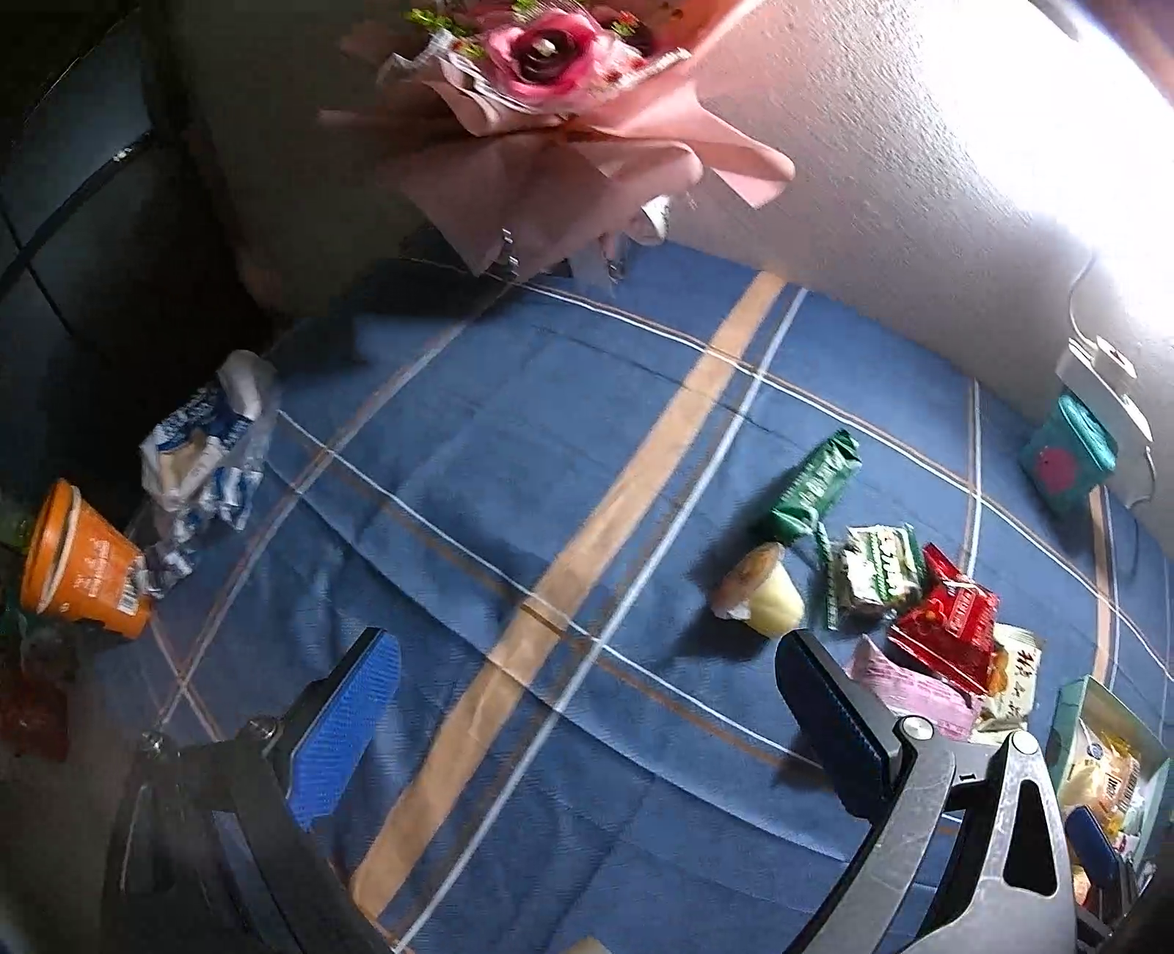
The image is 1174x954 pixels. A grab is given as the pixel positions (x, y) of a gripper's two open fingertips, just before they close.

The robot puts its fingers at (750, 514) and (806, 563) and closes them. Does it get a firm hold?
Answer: Yes

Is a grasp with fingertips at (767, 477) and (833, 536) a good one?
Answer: Yes

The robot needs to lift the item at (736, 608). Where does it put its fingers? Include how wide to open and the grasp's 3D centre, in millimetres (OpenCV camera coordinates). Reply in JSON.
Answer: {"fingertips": [[743, 514], [823, 553]], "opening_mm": 52, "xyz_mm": [111, 17, 235]}

